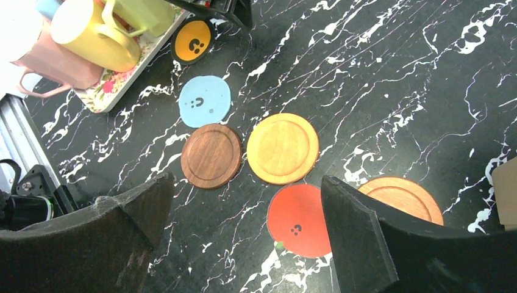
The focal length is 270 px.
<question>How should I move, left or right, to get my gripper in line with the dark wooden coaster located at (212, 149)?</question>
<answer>left</answer>
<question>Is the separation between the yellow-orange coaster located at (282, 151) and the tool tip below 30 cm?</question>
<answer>yes</answer>
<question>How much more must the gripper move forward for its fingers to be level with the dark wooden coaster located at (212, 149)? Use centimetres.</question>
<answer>14.6</answer>
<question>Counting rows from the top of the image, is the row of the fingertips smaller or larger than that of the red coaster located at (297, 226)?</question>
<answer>smaller</answer>
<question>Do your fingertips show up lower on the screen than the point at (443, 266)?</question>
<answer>no</answer>
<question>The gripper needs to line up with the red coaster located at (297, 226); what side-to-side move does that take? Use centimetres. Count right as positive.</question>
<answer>+5.1</answer>
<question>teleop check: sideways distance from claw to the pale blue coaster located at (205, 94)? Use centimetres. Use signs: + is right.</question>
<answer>-6.7</answer>
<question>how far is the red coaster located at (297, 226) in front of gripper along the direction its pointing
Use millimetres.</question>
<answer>42</answer>
